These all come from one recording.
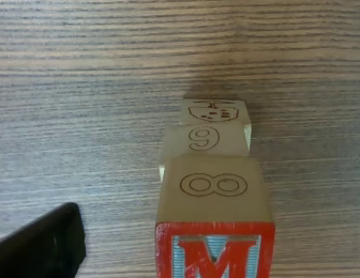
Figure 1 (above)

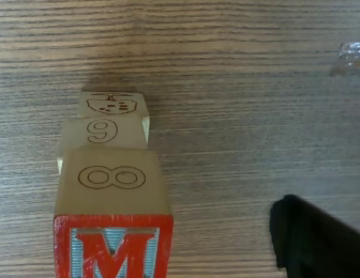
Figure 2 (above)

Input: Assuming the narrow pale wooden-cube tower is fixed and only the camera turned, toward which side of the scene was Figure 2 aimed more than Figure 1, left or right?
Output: right
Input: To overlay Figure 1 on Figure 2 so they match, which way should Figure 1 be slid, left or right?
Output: left
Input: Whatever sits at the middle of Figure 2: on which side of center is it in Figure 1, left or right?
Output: right
